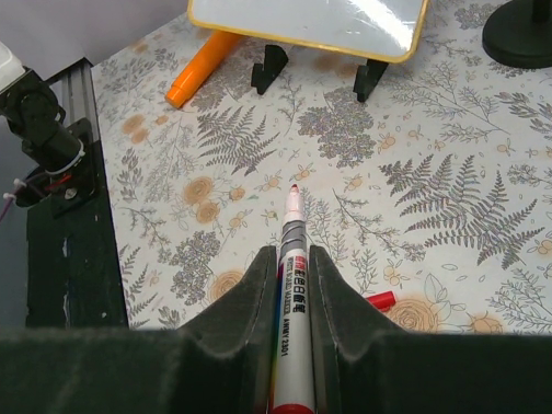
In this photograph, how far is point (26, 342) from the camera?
0.04 metres

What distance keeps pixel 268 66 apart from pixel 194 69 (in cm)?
12.3

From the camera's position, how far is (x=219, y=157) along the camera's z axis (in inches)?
21.01

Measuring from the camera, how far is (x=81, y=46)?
835 mm

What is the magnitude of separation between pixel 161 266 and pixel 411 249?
0.855 feet

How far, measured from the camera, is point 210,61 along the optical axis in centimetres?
63.6

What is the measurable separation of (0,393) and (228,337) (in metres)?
0.04

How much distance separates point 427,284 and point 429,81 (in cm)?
24.5

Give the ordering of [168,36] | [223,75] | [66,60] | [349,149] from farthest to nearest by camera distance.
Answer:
[66,60]
[168,36]
[223,75]
[349,149]

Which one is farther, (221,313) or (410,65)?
(410,65)

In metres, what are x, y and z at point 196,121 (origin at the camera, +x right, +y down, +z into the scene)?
(-0.109, -0.119, 0.598)

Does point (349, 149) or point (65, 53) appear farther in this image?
point (65, 53)

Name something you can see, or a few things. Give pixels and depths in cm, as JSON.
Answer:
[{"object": "microphone stand", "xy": [545, 14], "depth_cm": 42.7}]

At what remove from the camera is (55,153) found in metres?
0.60

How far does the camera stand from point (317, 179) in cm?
45.4

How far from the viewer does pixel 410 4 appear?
437 millimetres

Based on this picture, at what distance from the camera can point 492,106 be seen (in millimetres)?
418

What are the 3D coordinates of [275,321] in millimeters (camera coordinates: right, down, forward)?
(0, 29, 109)
